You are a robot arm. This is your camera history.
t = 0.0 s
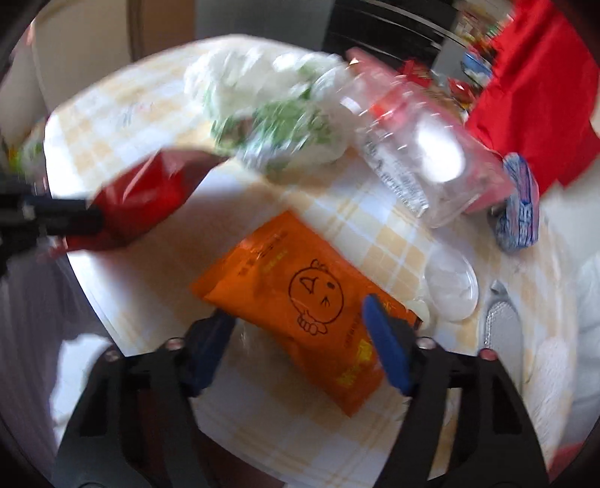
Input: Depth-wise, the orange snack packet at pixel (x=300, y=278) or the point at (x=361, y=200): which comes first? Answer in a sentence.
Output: The orange snack packet at pixel (x=300, y=278) and the point at (x=361, y=200) differ in depth, and the closer of them is the orange snack packet at pixel (x=300, y=278).
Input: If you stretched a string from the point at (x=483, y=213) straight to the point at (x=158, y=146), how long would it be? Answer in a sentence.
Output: The point at (x=483, y=213) and the point at (x=158, y=146) are 38.8 cm apart.
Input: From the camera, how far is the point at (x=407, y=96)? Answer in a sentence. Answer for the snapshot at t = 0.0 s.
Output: Looking through the camera, the point at (x=407, y=96) is about 12.0 cm away.
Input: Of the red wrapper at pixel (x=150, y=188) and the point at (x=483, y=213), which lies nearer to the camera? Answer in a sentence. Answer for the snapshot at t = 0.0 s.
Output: In the comparison between the red wrapper at pixel (x=150, y=188) and the point at (x=483, y=213), the closer to the camera is the red wrapper at pixel (x=150, y=188).
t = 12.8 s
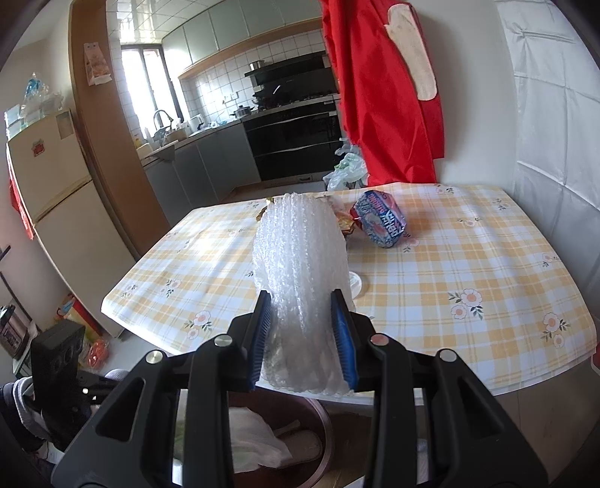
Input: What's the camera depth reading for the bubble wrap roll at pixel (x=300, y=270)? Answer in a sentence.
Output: The depth of the bubble wrap roll at pixel (x=300, y=270) is 12.7 cm.
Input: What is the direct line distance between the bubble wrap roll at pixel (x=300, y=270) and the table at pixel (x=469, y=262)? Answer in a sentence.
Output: The straight-line distance between the bubble wrap roll at pixel (x=300, y=270) and the table at pixel (x=469, y=262) is 38.0 cm.
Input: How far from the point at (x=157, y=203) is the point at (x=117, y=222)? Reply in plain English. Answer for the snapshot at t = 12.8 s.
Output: Straight-line distance, the point at (x=117, y=222) to the point at (x=157, y=203): 32.4 cm.
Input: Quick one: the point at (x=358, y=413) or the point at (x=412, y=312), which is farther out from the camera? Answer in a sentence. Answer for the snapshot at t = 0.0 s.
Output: Of the point at (x=412, y=312) and the point at (x=358, y=413), the more remote from the camera is the point at (x=412, y=312).
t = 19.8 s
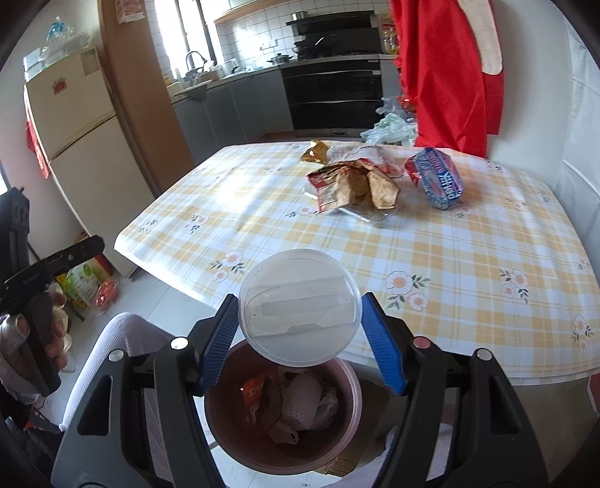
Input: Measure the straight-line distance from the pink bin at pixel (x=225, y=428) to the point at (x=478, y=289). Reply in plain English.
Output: Straight-line distance, the pink bin at pixel (x=225, y=428) to the point at (x=478, y=289): 46.2 cm.
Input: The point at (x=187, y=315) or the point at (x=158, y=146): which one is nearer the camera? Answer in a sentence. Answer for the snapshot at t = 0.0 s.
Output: Between the point at (x=187, y=315) and the point at (x=158, y=146), the lens is nearest to the point at (x=187, y=315).
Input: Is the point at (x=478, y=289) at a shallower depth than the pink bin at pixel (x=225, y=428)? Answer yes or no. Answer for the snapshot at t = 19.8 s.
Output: yes
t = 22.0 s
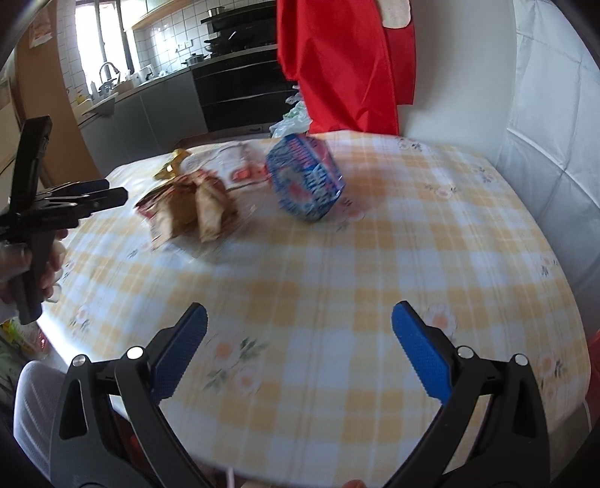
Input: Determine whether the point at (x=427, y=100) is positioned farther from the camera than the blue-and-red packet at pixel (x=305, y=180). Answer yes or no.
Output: yes
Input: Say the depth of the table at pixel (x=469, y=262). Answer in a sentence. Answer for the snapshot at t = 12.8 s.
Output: The photo places the table at pixel (x=469, y=262) at a depth of 34.4 cm.
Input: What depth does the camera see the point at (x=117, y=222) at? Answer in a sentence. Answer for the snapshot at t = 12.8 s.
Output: The point at (x=117, y=222) has a depth from the camera of 106.5 cm.
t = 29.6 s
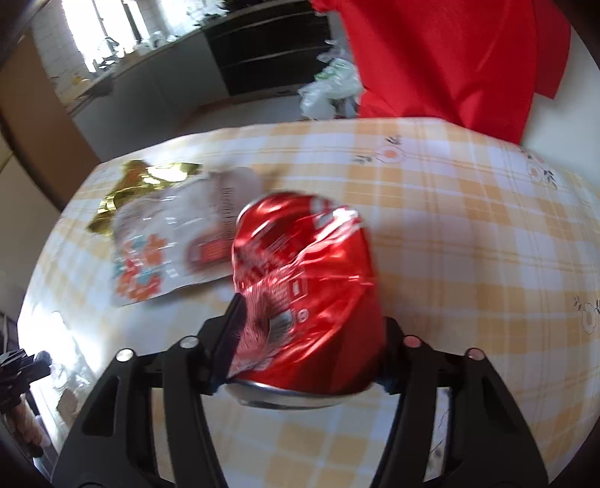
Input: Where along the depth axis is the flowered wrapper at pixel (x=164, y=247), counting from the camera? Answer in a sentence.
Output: From the viewpoint of this photo, the flowered wrapper at pixel (x=164, y=247) is 16.8 cm away.
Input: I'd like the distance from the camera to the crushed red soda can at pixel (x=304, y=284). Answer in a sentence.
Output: Looking through the camera, the crushed red soda can at pixel (x=304, y=284) is about 9.1 cm away.
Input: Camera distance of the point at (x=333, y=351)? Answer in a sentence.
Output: As far as I can tell, the point at (x=333, y=351) is 7.1 cm from the camera.
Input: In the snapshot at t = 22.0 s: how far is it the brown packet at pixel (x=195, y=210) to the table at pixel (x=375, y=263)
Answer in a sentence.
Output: The real-world distance between the brown packet at pixel (x=195, y=210) and the table at pixel (x=375, y=263) is approximately 23.1 cm.
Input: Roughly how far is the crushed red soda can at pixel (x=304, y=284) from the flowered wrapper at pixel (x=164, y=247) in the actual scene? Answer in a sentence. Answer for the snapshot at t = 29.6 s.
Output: The 3D distance between the crushed red soda can at pixel (x=304, y=284) and the flowered wrapper at pixel (x=164, y=247) comes to 13.8 cm.
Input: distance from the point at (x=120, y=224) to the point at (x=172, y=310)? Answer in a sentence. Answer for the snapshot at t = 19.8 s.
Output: The 3D distance between the point at (x=120, y=224) and the point at (x=172, y=310) comes to 61.9 cm.
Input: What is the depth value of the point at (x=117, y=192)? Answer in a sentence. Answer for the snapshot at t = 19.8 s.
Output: The point at (x=117, y=192) lies at roughly 96.9 cm from the camera.
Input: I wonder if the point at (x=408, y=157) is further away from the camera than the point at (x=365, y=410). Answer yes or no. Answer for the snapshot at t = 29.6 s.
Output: yes
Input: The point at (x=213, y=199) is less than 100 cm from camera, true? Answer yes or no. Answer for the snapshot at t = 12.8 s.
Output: no
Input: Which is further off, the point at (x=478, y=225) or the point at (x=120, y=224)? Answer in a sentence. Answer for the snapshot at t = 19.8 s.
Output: When the point at (x=478, y=225) and the point at (x=120, y=224) are compared by camera distance, the farther is the point at (x=120, y=224).
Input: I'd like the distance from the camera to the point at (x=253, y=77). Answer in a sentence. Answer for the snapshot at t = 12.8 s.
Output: The camera depth at the point at (x=253, y=77) is 203.5 cm.
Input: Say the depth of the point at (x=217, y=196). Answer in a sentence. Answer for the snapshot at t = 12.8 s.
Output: The distance from the camera to the point at (x=217, y=196) is 212.4 cm.
